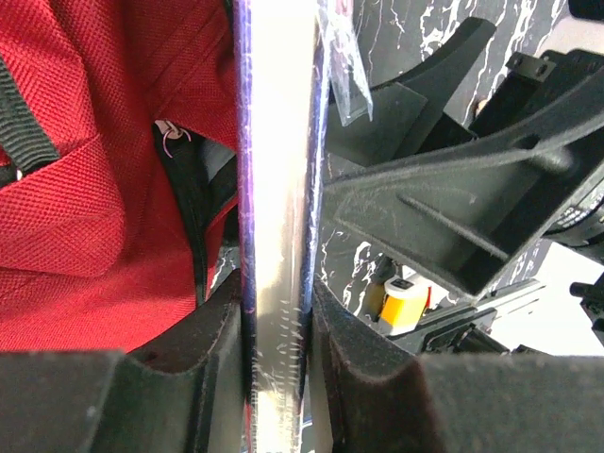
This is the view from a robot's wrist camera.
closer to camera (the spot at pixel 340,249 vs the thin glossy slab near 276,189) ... The thin glossy slab near 276,189
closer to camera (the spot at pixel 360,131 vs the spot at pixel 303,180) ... The spot at pixel 303,180
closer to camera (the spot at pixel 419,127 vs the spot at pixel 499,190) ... The spot at pixel 499,190
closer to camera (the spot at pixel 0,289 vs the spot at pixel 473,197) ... The spot at pixel 0,289
